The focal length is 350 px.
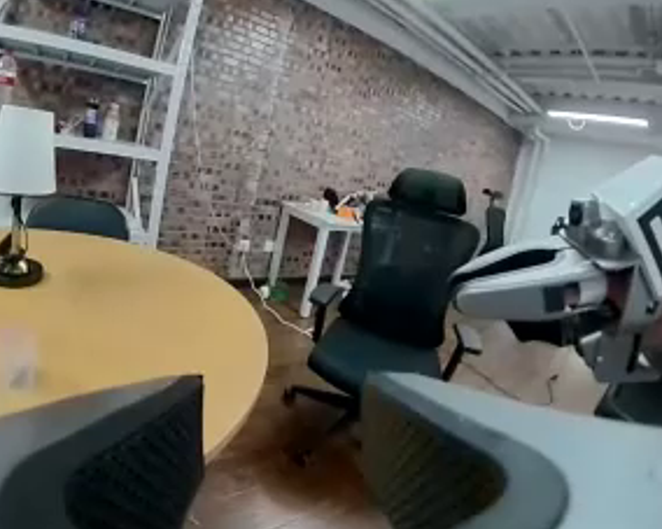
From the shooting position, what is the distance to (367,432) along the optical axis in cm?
10.8

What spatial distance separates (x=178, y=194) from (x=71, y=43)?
4.452 feet

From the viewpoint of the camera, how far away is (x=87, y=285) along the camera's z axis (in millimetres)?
714

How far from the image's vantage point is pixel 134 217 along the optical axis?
6.329 feet

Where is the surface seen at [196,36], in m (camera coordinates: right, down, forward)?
(-0.916, -1.583, 2.015)

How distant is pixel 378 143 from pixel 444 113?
1308 millimetres

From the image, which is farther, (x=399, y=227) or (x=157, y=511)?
(x=399, y=227)

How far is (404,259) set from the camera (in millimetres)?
1589

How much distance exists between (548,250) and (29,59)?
2488mm

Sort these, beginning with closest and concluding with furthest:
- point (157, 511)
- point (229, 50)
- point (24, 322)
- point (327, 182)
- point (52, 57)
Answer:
point (157, 511) → point (24, 322) → point (52, 57) → point (229, 50) → point (327, 182)

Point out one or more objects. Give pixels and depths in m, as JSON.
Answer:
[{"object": "faint cup", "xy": [17, 362], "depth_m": 0.386}]

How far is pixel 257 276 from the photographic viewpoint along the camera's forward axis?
10.128 feet

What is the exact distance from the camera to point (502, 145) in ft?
18.329

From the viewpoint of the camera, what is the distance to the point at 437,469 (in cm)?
7.5

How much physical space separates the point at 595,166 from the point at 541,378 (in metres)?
4.141

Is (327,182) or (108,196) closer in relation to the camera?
(108,196)

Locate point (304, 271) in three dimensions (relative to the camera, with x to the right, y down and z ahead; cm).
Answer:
(-25.8, 7.2, 342.1)

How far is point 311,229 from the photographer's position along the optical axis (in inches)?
129.64
